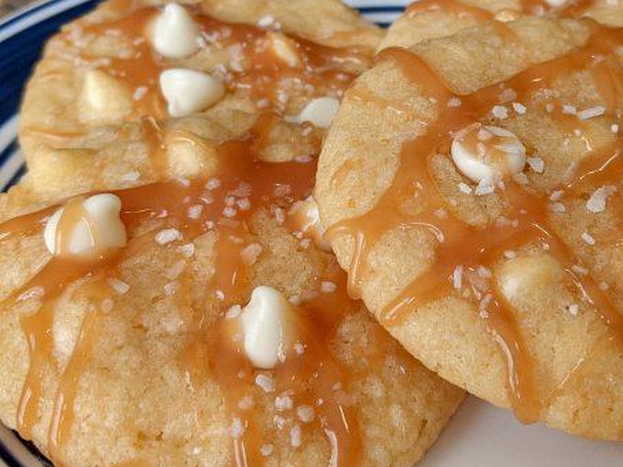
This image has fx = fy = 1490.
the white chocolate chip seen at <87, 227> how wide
around 8 millimeters

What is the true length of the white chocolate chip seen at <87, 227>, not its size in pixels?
around 12 millimeters

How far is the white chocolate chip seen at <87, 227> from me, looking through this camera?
around 225 millimeters

